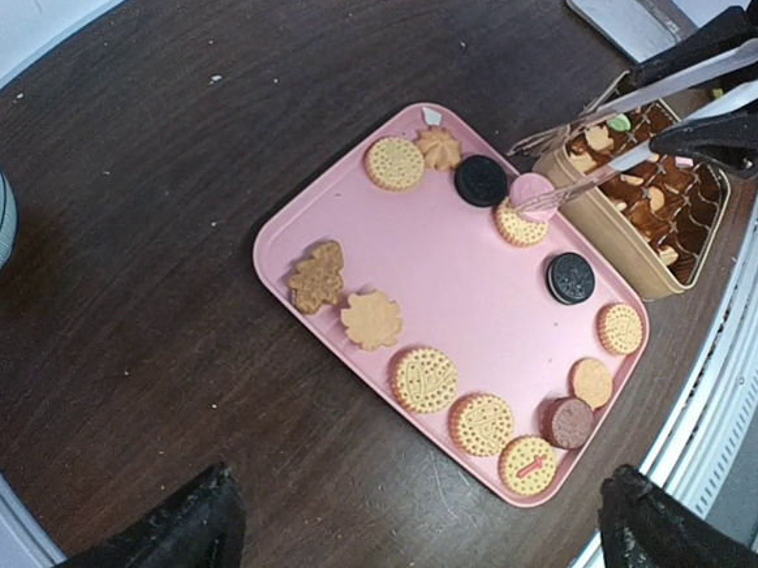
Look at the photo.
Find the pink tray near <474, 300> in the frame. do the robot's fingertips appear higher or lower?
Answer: In the frame, the robot's fingertips appear lower than the pink tray near <474, 300>.
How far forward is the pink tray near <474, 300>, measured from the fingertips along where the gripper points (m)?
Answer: 0.241 m ahead.
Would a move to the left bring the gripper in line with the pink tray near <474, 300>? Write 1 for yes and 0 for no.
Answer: 0
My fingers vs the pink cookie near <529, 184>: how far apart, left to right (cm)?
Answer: From here, 9.2 cm to the right.
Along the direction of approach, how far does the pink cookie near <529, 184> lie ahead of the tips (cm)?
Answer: Roughly 30.1 cm ahead of the tips.
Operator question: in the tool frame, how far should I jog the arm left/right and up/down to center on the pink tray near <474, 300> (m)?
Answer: It's 0.041 m to the right and 0.078 m down in the gripper's frame.
